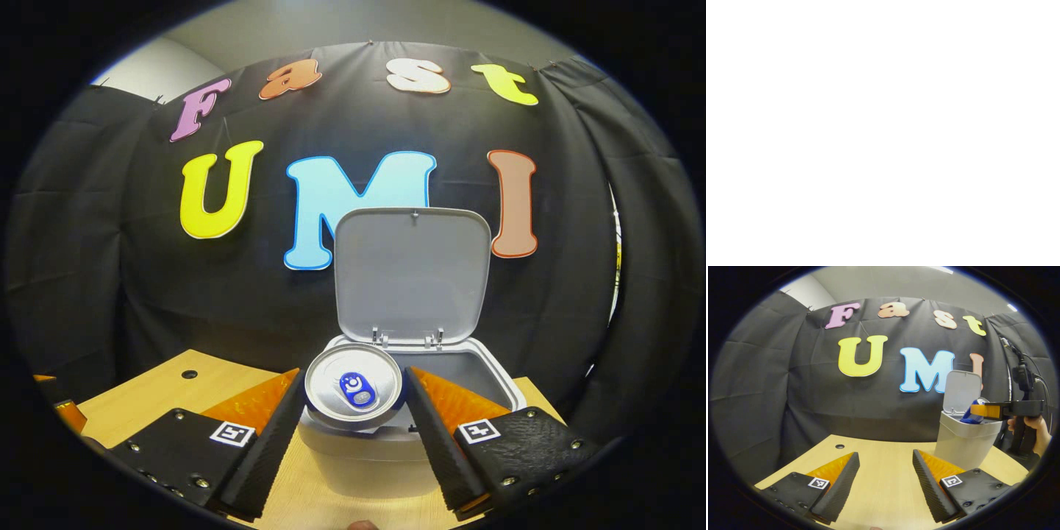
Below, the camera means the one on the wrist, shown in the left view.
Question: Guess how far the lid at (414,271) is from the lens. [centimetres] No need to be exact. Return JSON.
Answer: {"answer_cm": 28}

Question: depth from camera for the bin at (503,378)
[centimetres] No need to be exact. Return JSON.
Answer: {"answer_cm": 17}

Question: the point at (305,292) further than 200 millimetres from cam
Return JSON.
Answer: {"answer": true}

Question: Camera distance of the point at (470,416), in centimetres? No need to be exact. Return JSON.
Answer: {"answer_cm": 7}

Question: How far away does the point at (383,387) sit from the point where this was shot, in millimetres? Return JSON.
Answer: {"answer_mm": 120}

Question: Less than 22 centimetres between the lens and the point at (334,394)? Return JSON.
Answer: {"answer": true}

